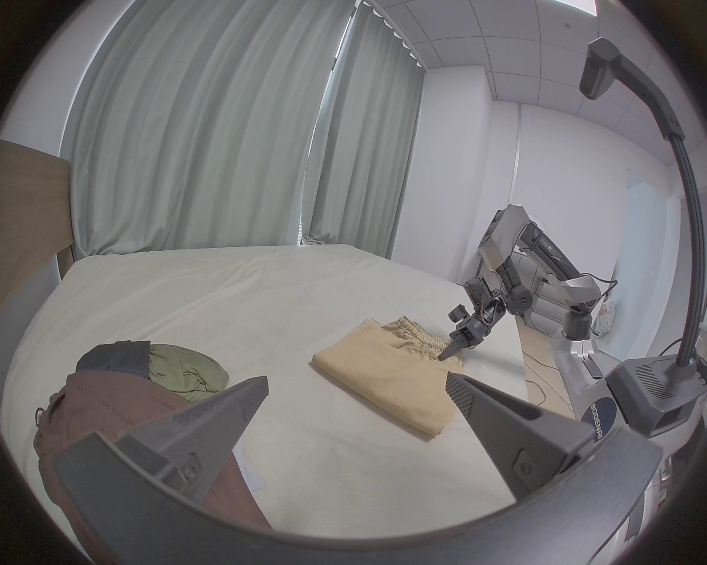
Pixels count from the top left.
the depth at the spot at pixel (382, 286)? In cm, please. 83.7 cm
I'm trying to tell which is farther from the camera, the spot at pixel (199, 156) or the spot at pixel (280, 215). The spot at pixel (280, 215)
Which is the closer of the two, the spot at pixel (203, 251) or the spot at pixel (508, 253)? The spot at pixel (508, 253)
